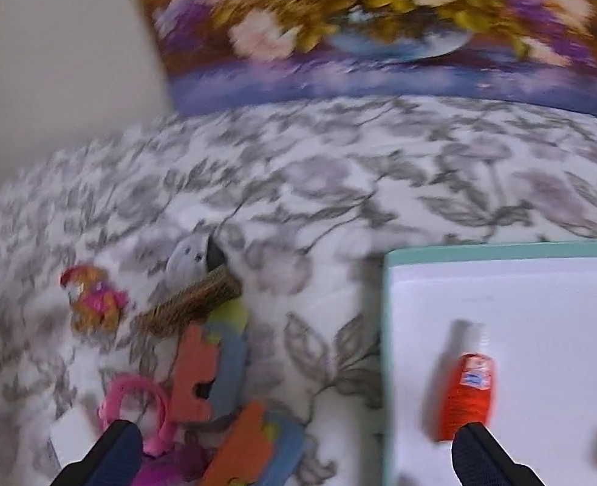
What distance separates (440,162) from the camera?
0.324 meters

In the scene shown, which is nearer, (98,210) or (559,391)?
(559,391)

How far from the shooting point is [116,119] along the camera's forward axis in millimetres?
582

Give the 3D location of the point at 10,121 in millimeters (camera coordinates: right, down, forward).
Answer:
(-609, -298, 603)

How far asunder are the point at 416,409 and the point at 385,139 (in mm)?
265

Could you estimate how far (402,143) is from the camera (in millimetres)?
353

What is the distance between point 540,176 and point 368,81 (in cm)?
23.0

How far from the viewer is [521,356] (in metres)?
0.191

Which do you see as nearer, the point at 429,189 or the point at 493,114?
the point at 429,189

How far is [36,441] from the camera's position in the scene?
0.725ft

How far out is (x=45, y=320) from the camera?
30.9 centimetres

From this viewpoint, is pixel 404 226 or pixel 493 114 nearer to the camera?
pixel 404 226

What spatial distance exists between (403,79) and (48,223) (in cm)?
49.4

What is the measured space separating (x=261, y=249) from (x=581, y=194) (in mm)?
292

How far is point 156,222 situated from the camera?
0.337 meters

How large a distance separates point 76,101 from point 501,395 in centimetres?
73.5

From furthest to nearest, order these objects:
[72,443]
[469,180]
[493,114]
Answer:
[493,114] → [469,180] → [72,443]

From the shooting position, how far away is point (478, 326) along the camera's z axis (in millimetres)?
197

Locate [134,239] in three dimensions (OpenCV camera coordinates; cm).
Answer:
(-15.5, -0.8, 33.3)

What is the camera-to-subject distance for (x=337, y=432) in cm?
19.1

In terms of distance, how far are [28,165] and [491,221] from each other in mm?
836

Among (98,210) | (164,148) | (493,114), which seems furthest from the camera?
(164,148)

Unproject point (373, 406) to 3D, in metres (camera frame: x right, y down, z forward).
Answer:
(0.044, 0.093, 0.198)
